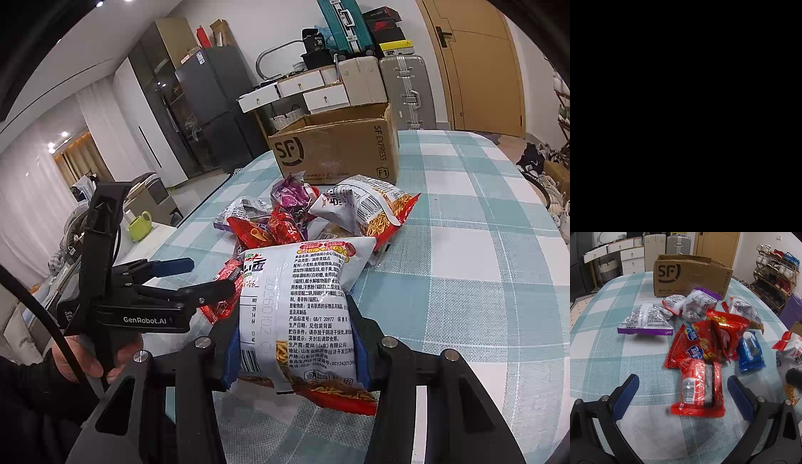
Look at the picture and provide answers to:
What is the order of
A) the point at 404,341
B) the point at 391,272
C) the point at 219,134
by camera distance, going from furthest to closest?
the point at 219,134, the point at 391,272, the point at 404,341

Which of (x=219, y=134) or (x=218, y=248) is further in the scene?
(x=219, y=134)

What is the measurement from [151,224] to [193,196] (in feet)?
5.786

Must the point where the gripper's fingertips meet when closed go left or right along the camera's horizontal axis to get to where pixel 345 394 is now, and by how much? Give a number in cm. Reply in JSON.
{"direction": "right", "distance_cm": 2.4}

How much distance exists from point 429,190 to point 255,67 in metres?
2.653

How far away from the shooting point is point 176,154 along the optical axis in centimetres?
281.1

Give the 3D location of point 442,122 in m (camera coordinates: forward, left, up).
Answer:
(1.617, -1.529, 1.290)

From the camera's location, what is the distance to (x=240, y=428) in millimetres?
133

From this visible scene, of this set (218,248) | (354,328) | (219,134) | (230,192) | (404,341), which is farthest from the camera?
(219,134)

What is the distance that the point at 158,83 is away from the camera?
193.6 cm

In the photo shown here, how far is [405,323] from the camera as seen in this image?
6.30 inches

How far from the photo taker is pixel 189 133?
2470 millimetres

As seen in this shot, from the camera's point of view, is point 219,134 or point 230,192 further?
point 219,134

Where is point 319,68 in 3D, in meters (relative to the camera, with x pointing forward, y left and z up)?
(1.401, -0.208, 1.515)

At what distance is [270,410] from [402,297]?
0.152 metres

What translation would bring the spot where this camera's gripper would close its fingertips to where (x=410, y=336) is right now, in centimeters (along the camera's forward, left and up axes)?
(2.0, -9.2, -3.6)

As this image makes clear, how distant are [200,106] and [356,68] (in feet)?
5.853

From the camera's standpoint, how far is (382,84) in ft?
4.247

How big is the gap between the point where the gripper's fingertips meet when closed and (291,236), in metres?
0.095

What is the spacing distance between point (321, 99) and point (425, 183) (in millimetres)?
1802

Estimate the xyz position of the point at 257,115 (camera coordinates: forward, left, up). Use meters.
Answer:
(1.998, 0.401, 1.380)

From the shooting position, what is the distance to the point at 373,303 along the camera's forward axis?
0.612 feet

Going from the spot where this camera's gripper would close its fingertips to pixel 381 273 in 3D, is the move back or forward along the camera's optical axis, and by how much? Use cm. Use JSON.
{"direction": "forward", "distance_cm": 7.8}

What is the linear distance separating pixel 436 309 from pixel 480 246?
0.102 m

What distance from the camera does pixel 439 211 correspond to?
24.0cm

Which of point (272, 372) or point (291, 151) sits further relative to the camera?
point (291, 151)

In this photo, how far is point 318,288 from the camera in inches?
3.83
